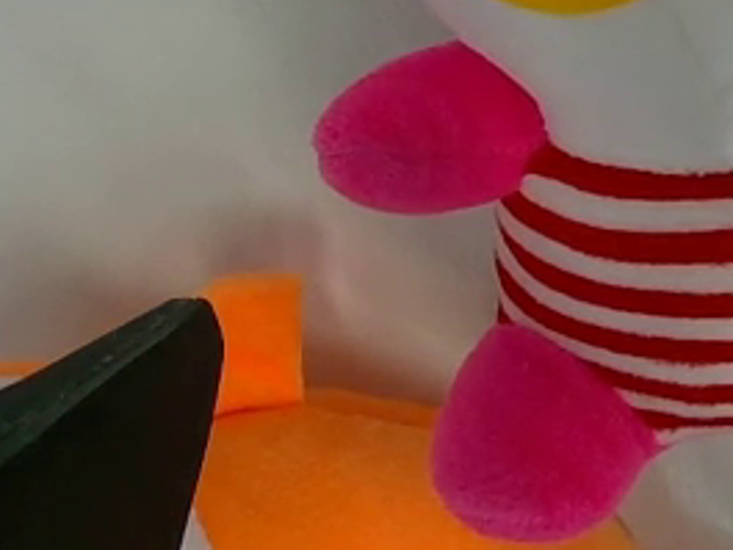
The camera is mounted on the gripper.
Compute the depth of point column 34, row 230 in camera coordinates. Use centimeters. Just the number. 31.2
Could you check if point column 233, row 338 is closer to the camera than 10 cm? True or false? False
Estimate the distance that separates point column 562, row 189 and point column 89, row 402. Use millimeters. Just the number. 97
